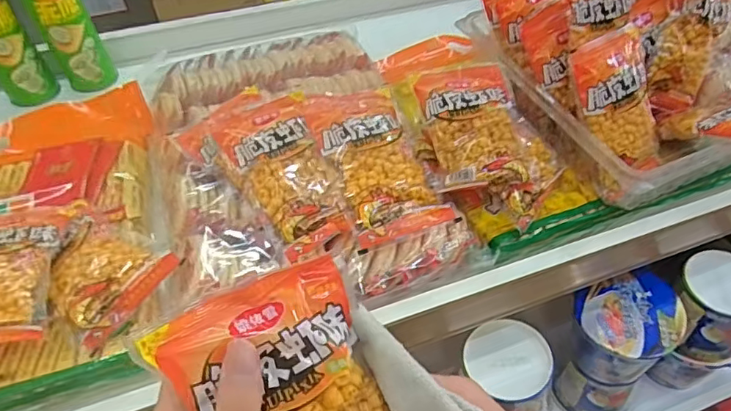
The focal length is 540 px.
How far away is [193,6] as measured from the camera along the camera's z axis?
88.68 inches

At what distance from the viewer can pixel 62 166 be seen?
68.7 centimetres

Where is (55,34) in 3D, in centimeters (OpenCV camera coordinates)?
(-41.4, -22.9, 80.2)

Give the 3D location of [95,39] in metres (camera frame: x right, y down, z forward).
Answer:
(-0.382, -0.236, 0.843)

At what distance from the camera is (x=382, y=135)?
1.860 ft

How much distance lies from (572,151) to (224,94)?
1.459ft

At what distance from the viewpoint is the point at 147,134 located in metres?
0.750

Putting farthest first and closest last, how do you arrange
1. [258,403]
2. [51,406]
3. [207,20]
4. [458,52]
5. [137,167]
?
[207,20]
[458,52]
[137,167]
[51,406]
[258,403]

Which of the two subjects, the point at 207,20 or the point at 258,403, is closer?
the point at 258,403

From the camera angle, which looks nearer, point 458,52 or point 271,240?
point 271,240

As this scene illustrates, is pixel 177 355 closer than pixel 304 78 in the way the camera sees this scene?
Yes

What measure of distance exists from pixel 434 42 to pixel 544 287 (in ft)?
1.431

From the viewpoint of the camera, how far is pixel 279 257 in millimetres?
534

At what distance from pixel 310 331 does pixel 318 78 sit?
1.647ft

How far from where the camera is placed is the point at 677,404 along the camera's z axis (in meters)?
0.745

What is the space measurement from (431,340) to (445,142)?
27.8cm

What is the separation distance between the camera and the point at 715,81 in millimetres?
690

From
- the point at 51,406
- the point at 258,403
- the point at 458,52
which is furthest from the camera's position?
the point at 458,52

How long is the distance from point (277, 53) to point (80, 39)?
0.911ft

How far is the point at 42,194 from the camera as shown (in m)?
0.650

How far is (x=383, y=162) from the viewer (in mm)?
555

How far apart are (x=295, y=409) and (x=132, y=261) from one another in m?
0.316

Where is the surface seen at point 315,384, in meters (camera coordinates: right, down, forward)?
(-0.026, 0.095, 0.287)
